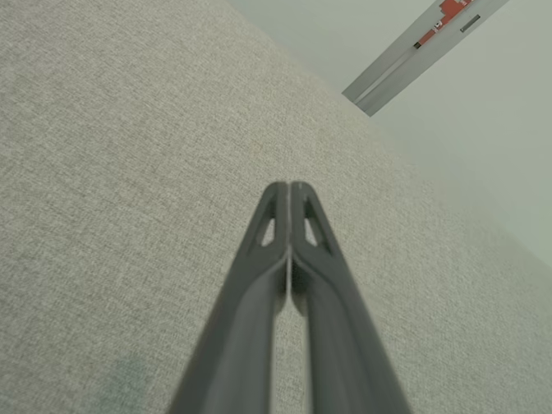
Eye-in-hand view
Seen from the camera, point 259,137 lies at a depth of 284 mm.
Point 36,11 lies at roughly 224 mm from the camera.
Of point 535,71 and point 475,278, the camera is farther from point 535,71.
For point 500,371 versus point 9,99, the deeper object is point 500,371.
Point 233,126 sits 273 mm from the camera.
